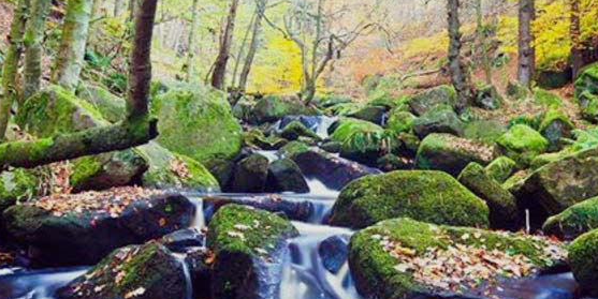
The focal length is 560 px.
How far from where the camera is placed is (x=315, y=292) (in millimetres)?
6741

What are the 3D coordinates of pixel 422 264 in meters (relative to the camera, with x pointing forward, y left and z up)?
(5.93, -1.35, -1.25)

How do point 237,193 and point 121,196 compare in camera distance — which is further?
point 237,193

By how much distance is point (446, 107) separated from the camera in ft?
49.0

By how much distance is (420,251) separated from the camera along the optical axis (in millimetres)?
6190

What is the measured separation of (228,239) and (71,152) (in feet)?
7.79

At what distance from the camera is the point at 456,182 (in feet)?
27.5

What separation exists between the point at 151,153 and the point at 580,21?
13.6m

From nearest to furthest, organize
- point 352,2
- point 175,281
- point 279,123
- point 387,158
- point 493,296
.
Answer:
1. point 493,296
2. point 175,281
3. point 387,158
4. point 279,123
5. point 352,2

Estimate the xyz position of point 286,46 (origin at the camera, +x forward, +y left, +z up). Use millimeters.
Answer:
(27948, 603, 5104)

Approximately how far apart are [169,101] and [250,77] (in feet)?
65.5

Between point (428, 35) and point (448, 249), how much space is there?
85.6ft

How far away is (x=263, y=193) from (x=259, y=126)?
735 cm

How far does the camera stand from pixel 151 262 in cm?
641

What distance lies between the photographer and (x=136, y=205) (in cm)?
803

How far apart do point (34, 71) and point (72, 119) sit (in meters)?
1.47

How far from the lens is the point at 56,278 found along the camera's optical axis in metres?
7.33

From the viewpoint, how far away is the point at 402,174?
8.49 m

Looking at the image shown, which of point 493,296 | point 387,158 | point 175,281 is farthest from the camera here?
point 387,158

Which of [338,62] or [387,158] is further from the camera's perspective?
[338,62]

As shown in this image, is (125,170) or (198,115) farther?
(198,115)

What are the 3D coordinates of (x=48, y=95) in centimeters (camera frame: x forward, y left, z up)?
(991, 422, 90)

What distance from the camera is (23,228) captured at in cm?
757
